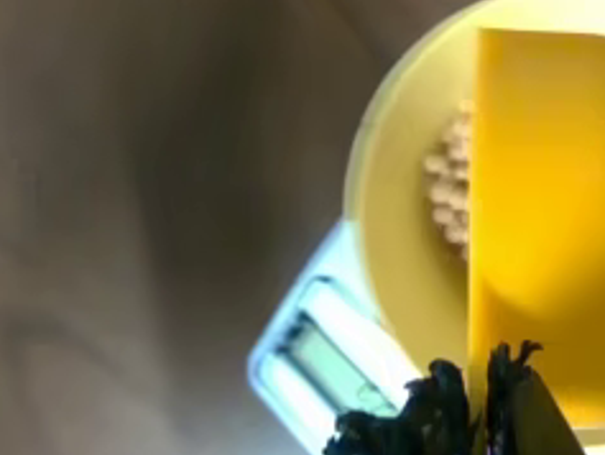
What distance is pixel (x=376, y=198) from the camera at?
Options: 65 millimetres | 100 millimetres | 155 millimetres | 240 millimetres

240 millimetres

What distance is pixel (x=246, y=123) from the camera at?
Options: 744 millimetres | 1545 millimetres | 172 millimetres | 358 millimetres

358 millimetres

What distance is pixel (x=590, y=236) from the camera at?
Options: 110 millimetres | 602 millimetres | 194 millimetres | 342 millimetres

110 millimetres

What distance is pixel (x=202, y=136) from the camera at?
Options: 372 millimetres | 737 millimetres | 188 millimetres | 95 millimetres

372 millimetres

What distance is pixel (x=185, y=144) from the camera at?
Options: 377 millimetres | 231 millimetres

377 millimetres

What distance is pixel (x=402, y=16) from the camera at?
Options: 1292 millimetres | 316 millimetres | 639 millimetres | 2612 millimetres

316 millimetres

